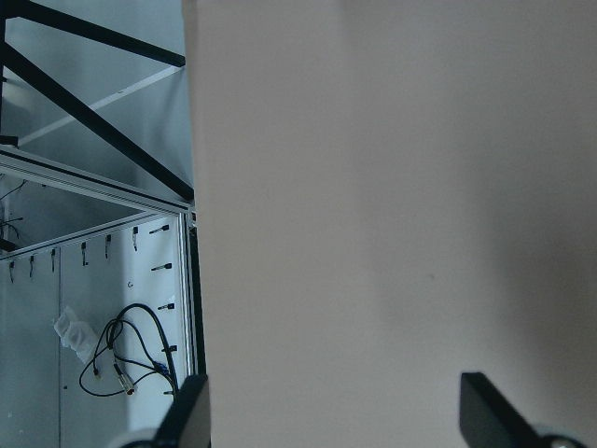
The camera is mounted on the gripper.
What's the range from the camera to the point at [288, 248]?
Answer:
0.477 m.
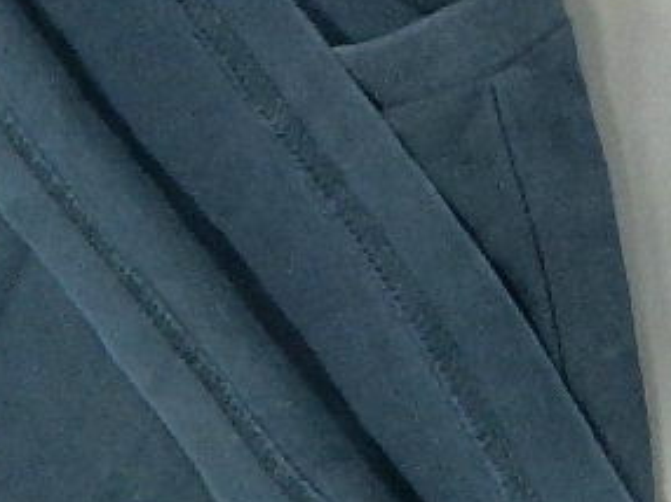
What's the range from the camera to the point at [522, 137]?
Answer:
0.248 m.
